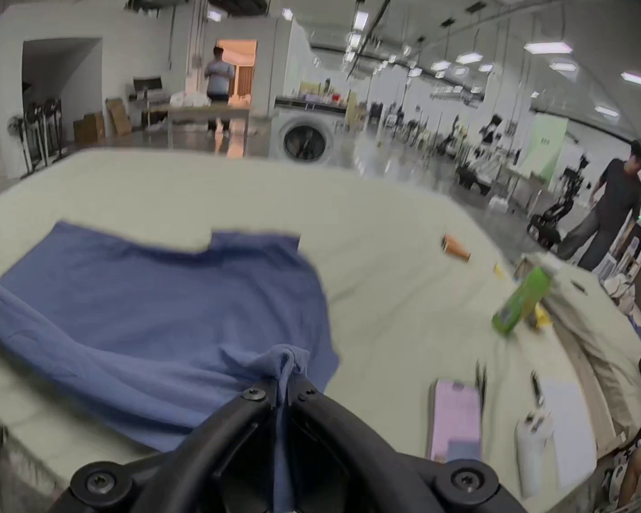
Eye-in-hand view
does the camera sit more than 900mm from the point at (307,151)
Yes.

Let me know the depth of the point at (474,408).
Approx. 27.1cm.

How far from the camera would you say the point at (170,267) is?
Approx. 38.8cm.

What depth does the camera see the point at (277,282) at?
Approx. 40.1cm.

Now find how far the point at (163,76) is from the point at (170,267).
Approx. 729.4cm.

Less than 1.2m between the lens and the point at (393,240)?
Yes.

